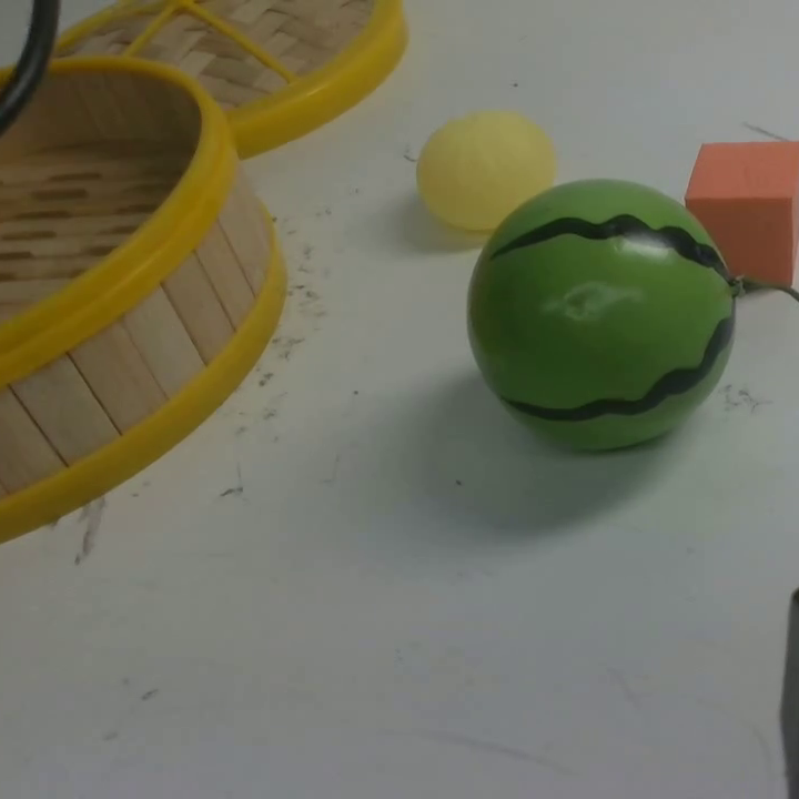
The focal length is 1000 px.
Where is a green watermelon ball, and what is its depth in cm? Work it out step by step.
Pixel: (599, 286)
Edge pixels: (506, 219), (695, 408)
Size in the image = √((695 − 506)² + (408 − 219)²) = 267 px
Physical size ≈ 7.3 cm
Distance from the camera = focal length × physical size ÷ size in the image = 1000 × 7.3 ÷ 267 = 27.3 cm
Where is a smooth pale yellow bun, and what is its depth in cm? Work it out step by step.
Pixel: (486, 168)
Edge pixels: (428, 207), (537, 125)
Size in the image = √((537 − 428)² + (207 − 125)²) = 136 px
Physical size ≈ 5.3 cm
Distance from the camera = focal length × physical size ÷ size in the image = 1000 × 5.3 ÷ 136 = 39.0 cm
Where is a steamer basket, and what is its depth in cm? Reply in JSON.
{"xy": [105, 223], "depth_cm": 39.8}
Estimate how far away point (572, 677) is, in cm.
25.1
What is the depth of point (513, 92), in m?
0.483
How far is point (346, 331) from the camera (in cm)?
37.0
